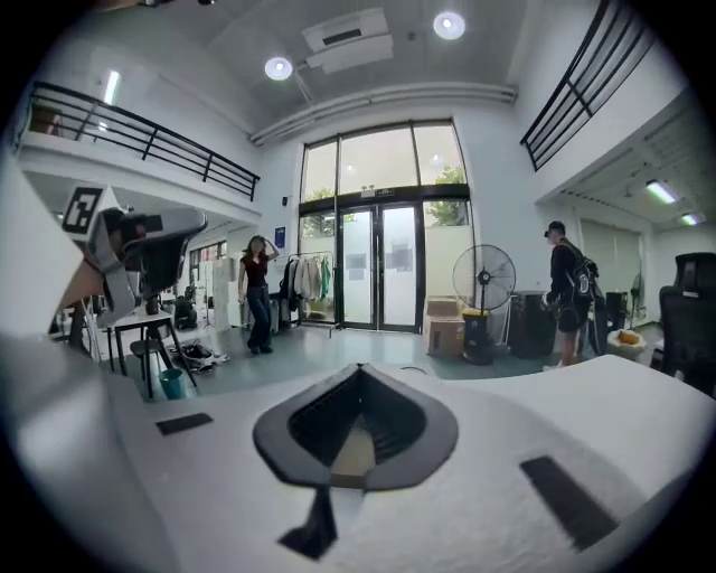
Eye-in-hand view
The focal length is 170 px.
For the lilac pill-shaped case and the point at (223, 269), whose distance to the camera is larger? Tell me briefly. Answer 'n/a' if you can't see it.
n/a
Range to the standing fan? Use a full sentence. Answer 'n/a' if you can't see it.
By my estimate, the standing fan is 1.85 meters from the camera.
